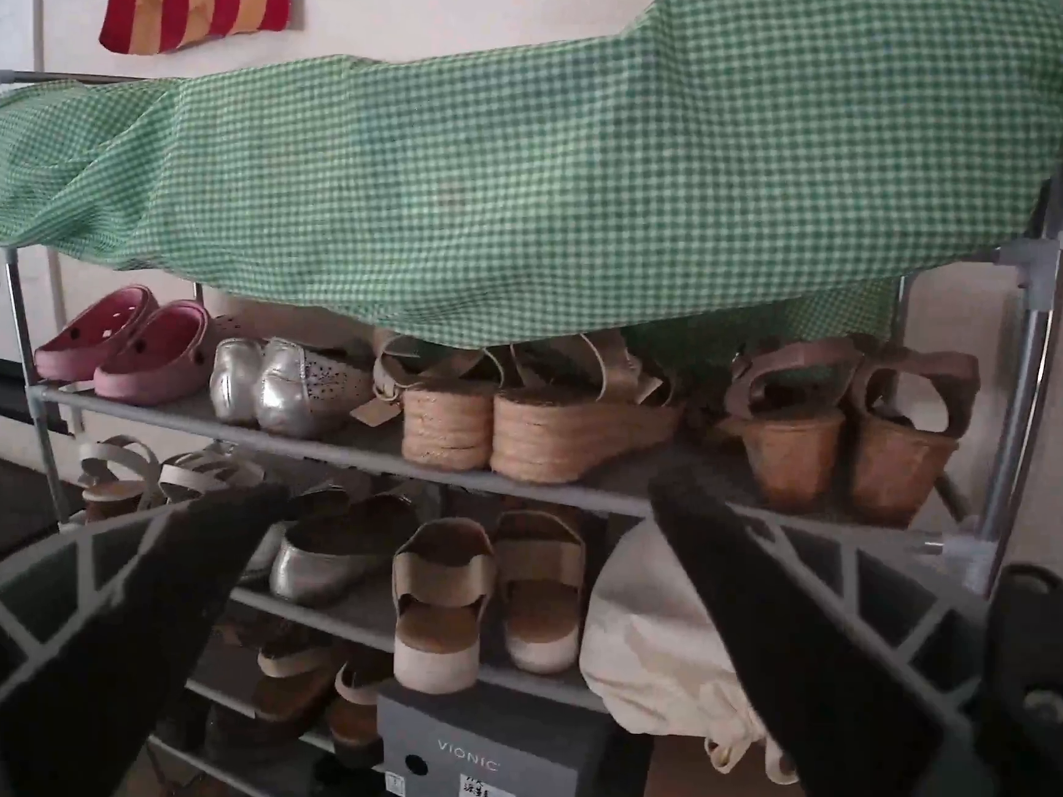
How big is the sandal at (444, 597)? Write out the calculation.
Actual size ~ 14.2 cm
Opposite edges: (444, 518), (444, 693)
Size in pixels = 693 - 518 = 175 px
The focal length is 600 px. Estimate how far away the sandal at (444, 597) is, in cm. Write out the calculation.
Distance from the camera = focal length * actual size / size in pixels = 600 * 14.2 / 175 = 48.7 cm
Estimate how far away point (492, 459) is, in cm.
40.7
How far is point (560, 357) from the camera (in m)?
0.506
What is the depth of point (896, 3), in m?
0.240
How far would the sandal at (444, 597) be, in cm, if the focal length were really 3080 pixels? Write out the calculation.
Distance from the camera = focal length * actual size / size in pixels = 3080 * 14.2 / 175 = 249.9 cm
